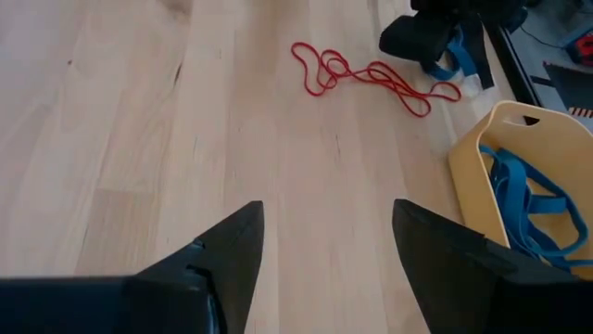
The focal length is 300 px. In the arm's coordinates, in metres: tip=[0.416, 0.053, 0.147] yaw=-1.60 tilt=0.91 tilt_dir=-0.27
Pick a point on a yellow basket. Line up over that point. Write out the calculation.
Yellow basket: at (552, 143)
Spot straight below the gripper: (253, 278)
Error right in the picture ≈ 0.328 m
Error up in the picture ≈ 0.153 m
Picture right, in the arm's axes = (cos(yaw), sin(yaw)) = (cos(-1.60), sin(-1.60)) = (-0.029, -1.000)
Picture up, in the arm's axes = (-sin(yaw), cos(yaw)) = (1.000, -0.029)
Move = error right × picture right + error up × picture up = 0.328 × (-0.029, -1.000) + 0.153 × (1.000, -0.029) = (0.143, -0.332) m
Target = tip + move = (0.416, 0.053) + (0.143, -0.332) = (0.559, -0.279) m
Length of the move = √(0.143² + (-0.332)²) = 0.361 m
Lined up already (within 0.02 m)? 0.361 ≥ 0.02, so no
